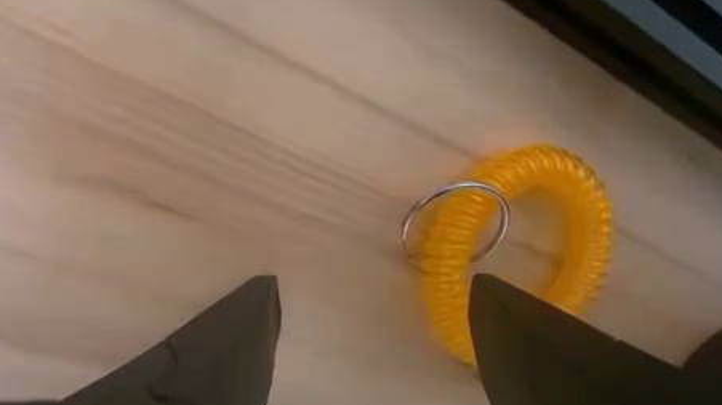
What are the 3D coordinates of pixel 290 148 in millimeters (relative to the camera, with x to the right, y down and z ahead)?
(-13, -10, 90)

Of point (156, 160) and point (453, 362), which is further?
point (453, 362)

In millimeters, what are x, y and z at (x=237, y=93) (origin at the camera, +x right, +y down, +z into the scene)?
(-21, -18, 85)

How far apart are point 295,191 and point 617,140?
74 millimetres

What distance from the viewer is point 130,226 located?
0.08m

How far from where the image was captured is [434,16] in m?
0.10

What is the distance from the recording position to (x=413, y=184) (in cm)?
10.0

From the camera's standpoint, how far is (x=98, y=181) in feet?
0.26

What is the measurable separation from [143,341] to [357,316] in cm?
4.0

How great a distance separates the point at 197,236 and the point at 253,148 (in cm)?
1.8

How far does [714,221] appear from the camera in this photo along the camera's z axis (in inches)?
5.26

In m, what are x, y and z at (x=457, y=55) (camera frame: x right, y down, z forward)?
(0.018, -0.028, 0.099)

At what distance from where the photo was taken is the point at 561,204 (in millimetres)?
107

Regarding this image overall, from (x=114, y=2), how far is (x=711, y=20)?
0.365 ft

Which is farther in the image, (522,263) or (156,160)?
(522,263)

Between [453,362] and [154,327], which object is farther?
[453,362]

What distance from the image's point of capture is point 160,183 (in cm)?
8.3

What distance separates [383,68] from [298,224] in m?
0.03

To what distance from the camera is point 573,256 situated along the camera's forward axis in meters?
0.11

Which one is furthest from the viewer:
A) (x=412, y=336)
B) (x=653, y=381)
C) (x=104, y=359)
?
(x=412, y=336)

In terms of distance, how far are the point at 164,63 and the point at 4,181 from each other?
0.100 feet

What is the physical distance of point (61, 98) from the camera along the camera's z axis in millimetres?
76

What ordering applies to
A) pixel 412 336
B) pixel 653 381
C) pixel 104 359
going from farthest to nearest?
pixel 412 336 > pixel 104 359 > pixel 653 381
